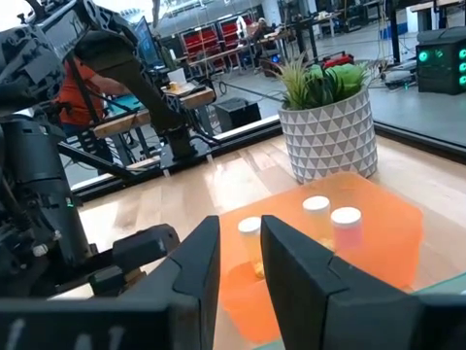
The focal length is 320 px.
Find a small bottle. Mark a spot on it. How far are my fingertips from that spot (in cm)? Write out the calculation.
Where the fingertips would meet: at (247, 228), depth ≈ 10.9 cm
Small bottle: at (347, 222), depth ≈ 28.6 cm
Forward = object depth − fingertip depth = 28.6 − 10.9 = 17.7 cm
Right of the fingertips ≈ 10.8 cm
Down from the fingertips ≈ 2.4 cm
Distance = √(forward² + right² + down²) = √(17.7² + 10.8² + 2.4²) = 20.9 cm
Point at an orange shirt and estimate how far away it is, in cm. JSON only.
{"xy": [79, 118], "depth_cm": 197.8}
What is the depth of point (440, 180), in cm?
40.9
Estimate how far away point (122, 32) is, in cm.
43.4
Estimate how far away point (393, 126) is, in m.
0.570
